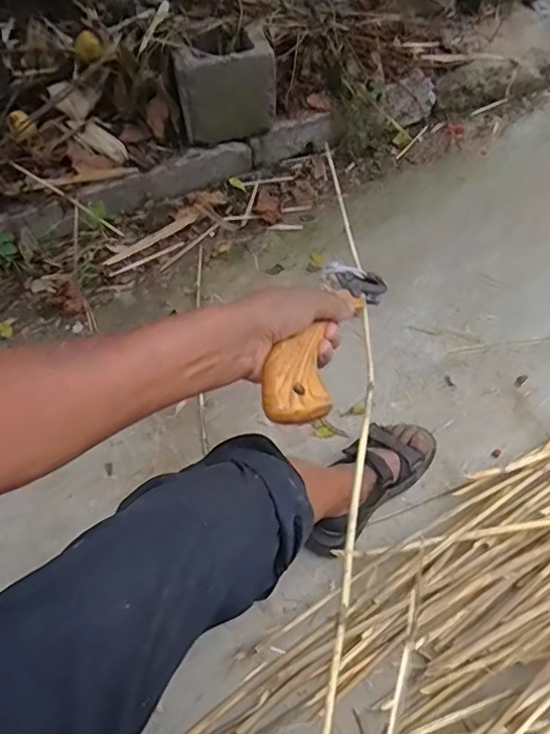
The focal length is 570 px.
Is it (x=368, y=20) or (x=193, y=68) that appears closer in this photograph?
(x=193, y=68)

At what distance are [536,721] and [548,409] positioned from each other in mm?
515

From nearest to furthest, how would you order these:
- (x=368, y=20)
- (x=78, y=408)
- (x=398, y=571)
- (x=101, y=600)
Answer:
1. (x=78, y=408)
2. (x=101, y=600)
3. (x=398, y=571)
4. (x=368, y=20)

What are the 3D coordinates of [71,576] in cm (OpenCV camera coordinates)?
(-15.2, 15.5, 42.3)

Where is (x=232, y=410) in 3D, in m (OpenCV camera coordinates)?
(-0.078, 0.080, 1.037)

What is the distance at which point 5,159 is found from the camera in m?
1.226

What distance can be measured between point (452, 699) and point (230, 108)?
123.6 cm

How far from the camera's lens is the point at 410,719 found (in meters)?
0.737

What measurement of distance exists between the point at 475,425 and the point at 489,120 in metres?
1.038

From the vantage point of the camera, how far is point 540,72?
167.4 centimetres

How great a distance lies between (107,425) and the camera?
0.388 m

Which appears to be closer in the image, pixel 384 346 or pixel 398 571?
pixel 398 571

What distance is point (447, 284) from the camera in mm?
1246

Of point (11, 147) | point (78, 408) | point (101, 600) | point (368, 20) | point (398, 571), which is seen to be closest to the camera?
point (78, 408)

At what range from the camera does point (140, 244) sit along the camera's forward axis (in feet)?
4.227

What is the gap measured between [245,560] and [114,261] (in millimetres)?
946

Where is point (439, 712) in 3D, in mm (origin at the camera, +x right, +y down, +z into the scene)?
(212, 444, 731)

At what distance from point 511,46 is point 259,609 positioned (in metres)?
1.630

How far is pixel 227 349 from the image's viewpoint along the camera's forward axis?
0.421 meters

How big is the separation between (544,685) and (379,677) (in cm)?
20.7

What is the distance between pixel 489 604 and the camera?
2.612 feet

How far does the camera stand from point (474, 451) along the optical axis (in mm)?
985
